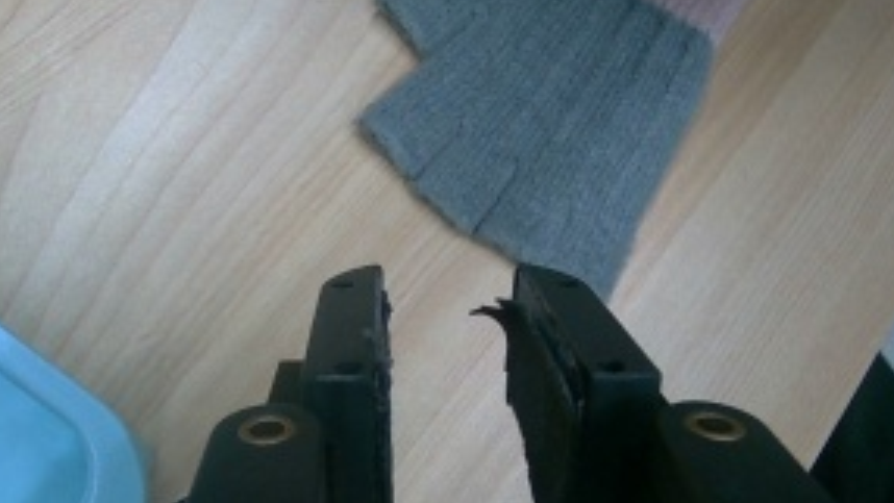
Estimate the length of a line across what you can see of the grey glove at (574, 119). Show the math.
Real span ≈ 9.4 cm
Edges: (410, 44), (666, 162)
Span in the image = √((666 - 410)² + (162 - 44)²) = 282 px
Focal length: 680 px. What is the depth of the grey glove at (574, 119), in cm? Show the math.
Distance from the camera = focal length · real span / span in the image = 680 · 9.4 / 282 = 22.7 cm
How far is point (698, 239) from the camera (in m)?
0.23
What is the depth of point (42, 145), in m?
0.19
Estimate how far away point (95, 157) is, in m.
0.20
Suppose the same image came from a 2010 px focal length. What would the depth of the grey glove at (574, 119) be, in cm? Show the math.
Distance from the camera = focal length · real span / span in the image = 2010 · 9.4 / 282 = 67.0 cm
